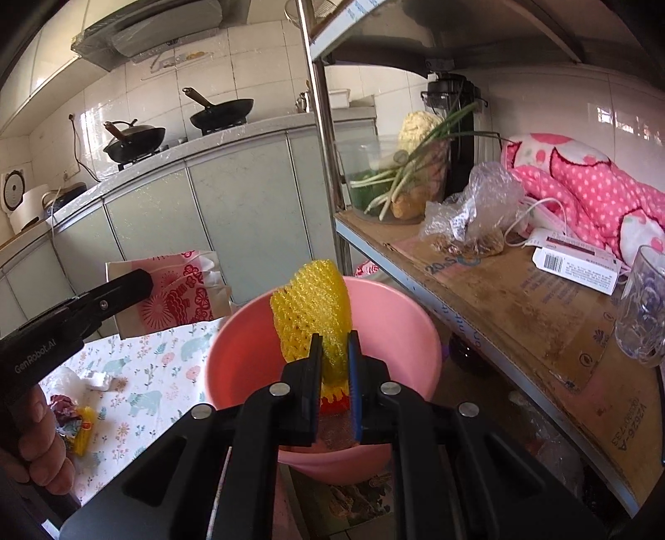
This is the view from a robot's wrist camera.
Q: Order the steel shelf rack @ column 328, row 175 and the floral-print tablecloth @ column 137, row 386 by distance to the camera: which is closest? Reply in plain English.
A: Of the steel shelf rack @ column 328, row 175 and the floral-print tablecloth @ column 137, row 386, the shallower in depth is the floral-print tablecloth.
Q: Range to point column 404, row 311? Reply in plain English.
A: From the lens, point column 404, row 311 is about 26.7 cm away.
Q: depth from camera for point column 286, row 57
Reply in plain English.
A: In camera coordinates, point column 286, row 57 has a depth of 109.0 cm.
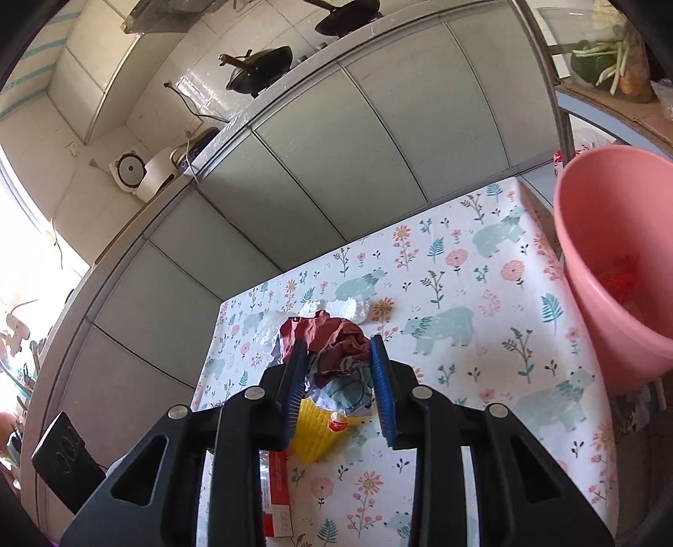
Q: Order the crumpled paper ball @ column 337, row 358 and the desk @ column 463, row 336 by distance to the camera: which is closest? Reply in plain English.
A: Of the crumpled paper ball @ column 337, row 358 and the desk @ column 463, row 336, the shallower in depth is the crumpled paper ball.
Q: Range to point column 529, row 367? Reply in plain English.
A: From the lens, point column 529, row 367 is about 13.5 cm away.
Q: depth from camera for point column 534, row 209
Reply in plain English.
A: In camera coordinates, point column 534, row 209 has a depth of 20.5 cm.
